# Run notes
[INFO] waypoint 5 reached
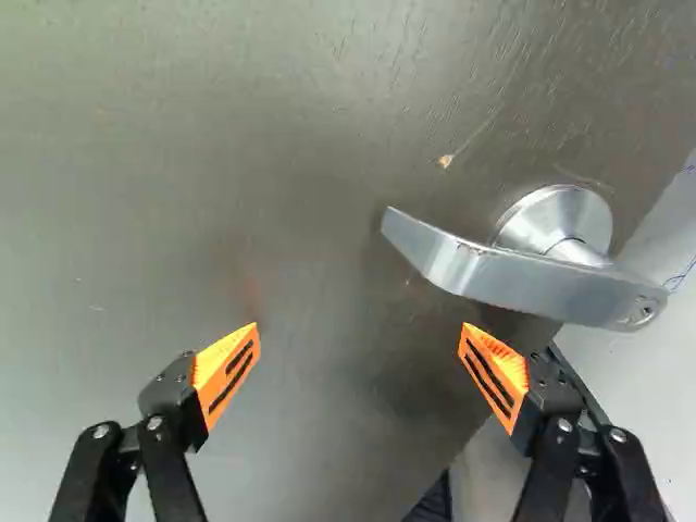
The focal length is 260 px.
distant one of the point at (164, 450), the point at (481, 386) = The point at (481, 386)
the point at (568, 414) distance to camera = 4 inches
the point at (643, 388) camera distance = 17 inches
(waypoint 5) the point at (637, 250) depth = 21 inches
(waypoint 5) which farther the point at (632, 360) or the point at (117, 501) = The point at (632, 360)
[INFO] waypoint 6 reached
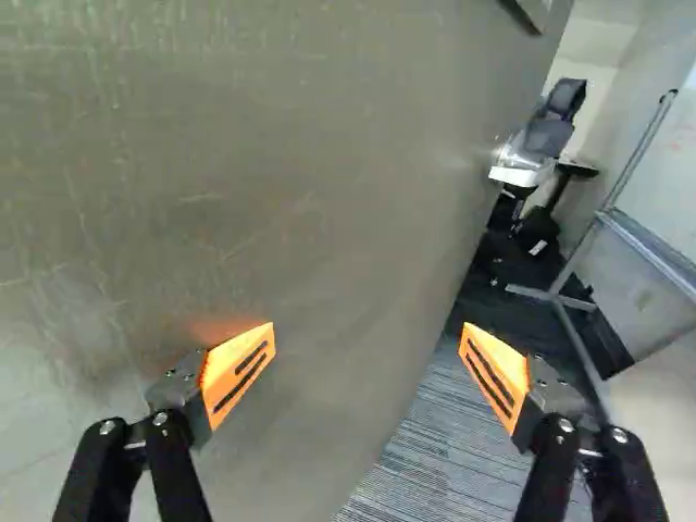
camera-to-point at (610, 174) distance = 73 inches
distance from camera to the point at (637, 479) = 3 inches
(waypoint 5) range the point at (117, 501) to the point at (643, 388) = 27 inches
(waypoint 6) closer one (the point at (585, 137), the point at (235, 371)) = The point at (235, 371)
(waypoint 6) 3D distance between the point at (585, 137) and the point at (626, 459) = 127 inches
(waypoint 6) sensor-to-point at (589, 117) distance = 88 inches
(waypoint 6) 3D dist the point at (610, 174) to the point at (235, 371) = 105 inches
